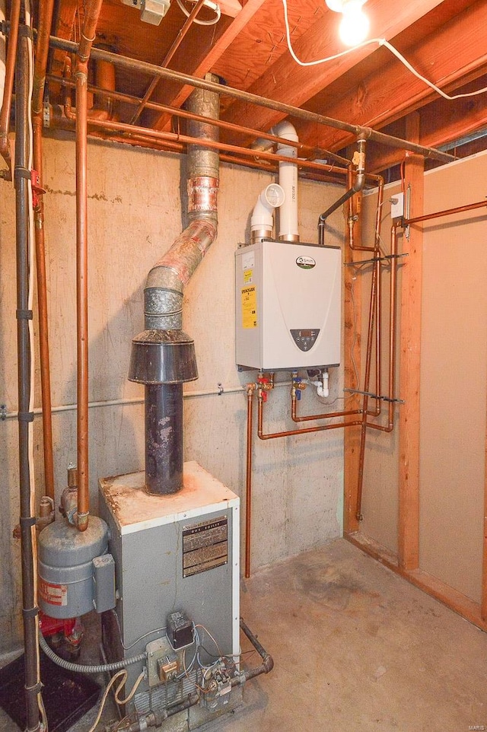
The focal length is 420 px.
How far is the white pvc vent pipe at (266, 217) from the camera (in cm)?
205.9
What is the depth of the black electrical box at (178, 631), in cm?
137.0
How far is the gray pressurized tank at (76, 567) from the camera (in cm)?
138.8
